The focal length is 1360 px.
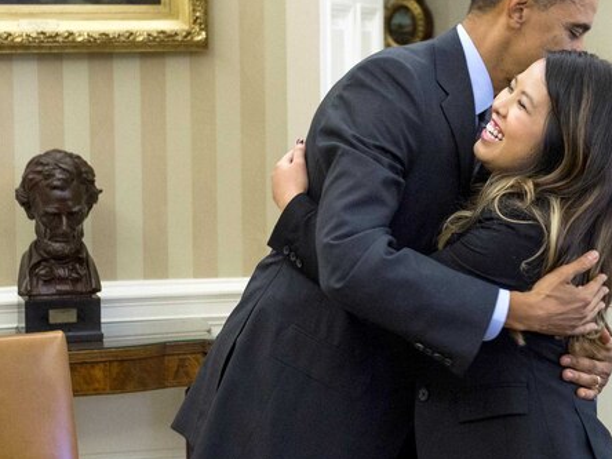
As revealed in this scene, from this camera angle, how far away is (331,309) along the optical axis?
2.05 meters

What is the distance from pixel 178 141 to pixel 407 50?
7.29 feet

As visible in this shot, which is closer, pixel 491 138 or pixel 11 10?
pixel 491 138

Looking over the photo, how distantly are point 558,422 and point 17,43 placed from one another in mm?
2702

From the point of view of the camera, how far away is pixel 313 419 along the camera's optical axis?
206 cm

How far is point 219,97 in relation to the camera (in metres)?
4.23

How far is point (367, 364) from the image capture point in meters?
2.06

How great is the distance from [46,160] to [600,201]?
2363 millimetres

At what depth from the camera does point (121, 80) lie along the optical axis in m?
4.20

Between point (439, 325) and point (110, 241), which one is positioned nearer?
point (439, 325)

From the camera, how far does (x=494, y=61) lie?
215cm

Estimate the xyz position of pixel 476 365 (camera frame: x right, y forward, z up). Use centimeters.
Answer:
(23, 186, -19)

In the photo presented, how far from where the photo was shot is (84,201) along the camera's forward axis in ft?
12.9

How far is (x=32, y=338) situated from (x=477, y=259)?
4.81ft

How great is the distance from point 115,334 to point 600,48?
2.62 meters

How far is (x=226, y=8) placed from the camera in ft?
13.8

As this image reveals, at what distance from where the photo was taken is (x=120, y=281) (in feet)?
14.0

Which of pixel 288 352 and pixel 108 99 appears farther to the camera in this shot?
pixel 108 99

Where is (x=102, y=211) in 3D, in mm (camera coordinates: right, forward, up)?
(-619, 4229, 56)

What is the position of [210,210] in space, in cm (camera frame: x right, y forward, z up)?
(-30, 427, 6)

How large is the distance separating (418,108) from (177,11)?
2.28 m
